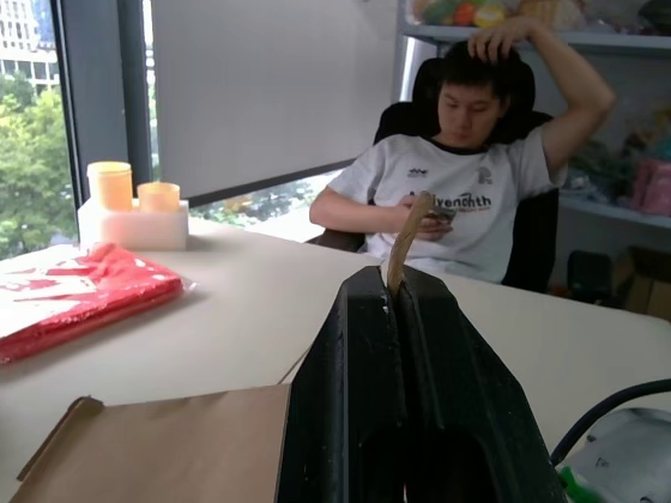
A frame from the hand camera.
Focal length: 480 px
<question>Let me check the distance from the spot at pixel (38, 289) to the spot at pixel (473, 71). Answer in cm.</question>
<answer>approx. 84.4 centimetres</answer>
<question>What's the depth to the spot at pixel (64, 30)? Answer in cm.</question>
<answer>approx. 95.1 centimetres</answer>
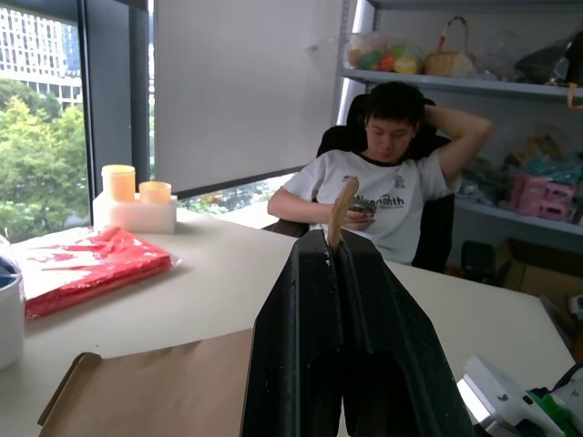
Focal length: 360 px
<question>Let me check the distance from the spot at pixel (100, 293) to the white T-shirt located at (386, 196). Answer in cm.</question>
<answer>approx. 82.3 centimetres</answer>
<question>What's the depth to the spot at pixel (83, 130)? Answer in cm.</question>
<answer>approx. 101.8 centimetres</answer>
